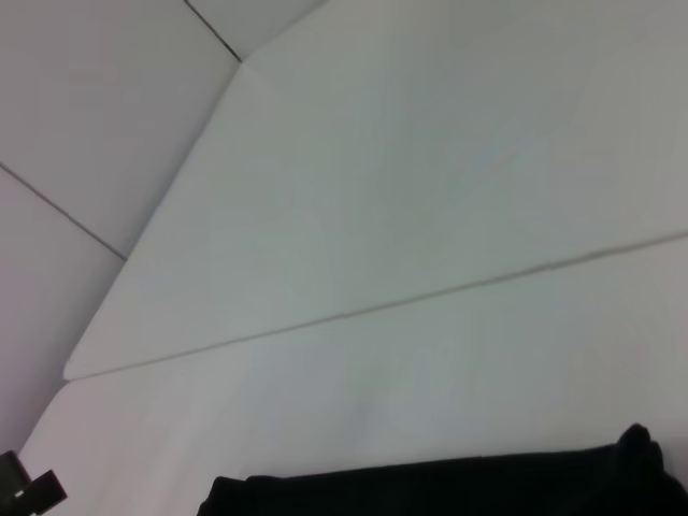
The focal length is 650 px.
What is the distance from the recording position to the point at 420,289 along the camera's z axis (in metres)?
0.41

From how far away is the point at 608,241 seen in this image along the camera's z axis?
13.14 inches

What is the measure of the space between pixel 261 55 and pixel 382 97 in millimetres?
431

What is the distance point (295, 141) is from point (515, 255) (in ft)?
1.26

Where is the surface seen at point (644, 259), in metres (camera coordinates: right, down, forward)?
(0.140, 0.000, 0.313)

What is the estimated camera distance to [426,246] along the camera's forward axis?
1.412 feet

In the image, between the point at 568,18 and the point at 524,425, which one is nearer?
the point at 524,425

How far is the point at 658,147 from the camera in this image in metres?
0.35

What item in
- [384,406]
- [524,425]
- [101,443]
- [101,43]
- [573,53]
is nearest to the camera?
[524,425]

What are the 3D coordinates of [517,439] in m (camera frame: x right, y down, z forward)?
(0.075, 0.081, 0.295)

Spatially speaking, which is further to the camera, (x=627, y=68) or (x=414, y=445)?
(x=627, y=68)

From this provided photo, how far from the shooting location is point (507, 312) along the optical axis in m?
0.35

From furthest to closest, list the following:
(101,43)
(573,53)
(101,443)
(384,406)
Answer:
(101,43) → (101,443) → (573,53) → (384,406)

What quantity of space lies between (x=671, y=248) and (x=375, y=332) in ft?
0.58

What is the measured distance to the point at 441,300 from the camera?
1.272 feet

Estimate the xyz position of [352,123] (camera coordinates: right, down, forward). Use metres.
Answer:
(0.002, -0.133, 0.632)

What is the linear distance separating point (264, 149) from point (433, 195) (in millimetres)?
330

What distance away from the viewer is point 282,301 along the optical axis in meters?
0.51

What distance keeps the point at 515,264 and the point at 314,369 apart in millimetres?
147

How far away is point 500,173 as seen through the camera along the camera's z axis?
42.9 centimetres

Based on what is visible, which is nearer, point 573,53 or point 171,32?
point 573,53

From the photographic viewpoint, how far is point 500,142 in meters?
0.45

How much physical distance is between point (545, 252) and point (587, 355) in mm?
75
